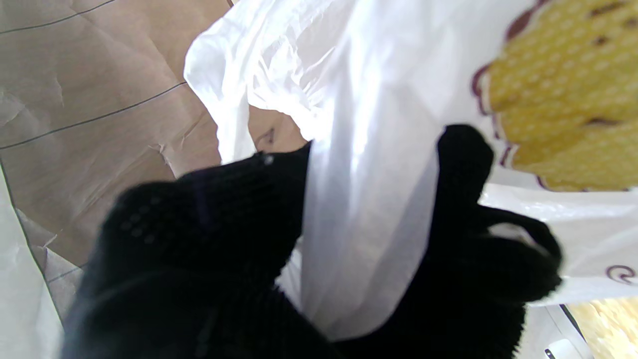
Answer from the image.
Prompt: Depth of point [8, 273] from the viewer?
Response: Approximately 39.2 cm.

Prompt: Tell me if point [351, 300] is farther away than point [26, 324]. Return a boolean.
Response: False

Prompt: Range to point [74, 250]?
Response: Approximately 41.4 cm.

